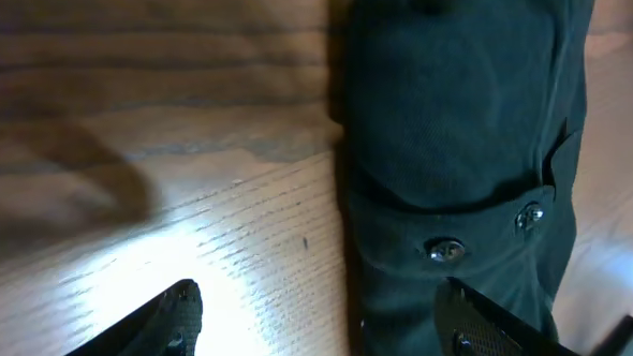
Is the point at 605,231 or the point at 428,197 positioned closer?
the point at 428,197

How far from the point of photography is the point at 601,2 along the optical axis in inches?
9.48

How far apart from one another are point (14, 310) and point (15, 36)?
0.074 m

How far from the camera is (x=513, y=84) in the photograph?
116mm

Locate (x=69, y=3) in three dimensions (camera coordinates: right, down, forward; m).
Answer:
(-0.063, -0.044, 0.088)

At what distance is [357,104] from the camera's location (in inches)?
4.70

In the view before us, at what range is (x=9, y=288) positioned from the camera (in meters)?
0.096

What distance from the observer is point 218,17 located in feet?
0.355

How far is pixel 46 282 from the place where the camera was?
0.331ft

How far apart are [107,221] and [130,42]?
0.053 meters

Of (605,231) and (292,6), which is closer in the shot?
(292,6)

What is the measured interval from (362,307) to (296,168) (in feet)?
0.224

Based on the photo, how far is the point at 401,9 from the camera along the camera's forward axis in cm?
10.9

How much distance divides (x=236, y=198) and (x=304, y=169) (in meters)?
0.029

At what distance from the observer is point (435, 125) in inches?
4.39

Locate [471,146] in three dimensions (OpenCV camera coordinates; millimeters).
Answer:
(51, -10, 114)

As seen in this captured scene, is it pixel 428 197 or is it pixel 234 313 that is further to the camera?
pixel 234 313
